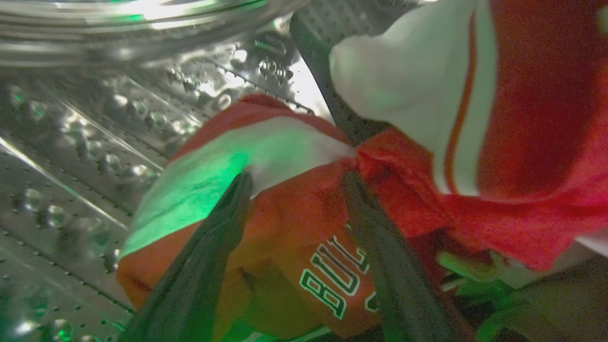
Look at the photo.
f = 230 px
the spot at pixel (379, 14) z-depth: 198 millimetres
